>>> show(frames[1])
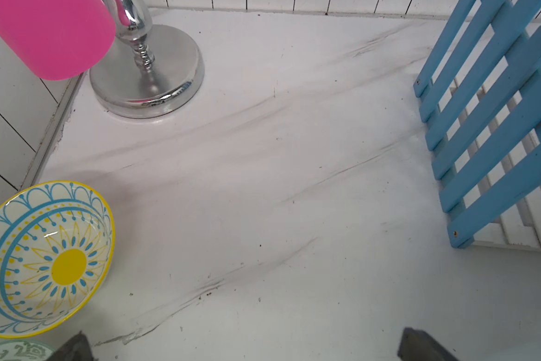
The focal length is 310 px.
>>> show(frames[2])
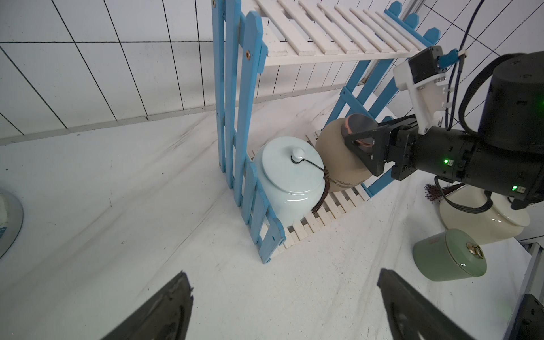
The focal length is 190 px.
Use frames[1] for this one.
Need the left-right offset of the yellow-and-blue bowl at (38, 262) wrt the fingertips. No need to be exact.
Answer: 19 cm left, approximately.
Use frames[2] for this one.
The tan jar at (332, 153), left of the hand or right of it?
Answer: That's right.
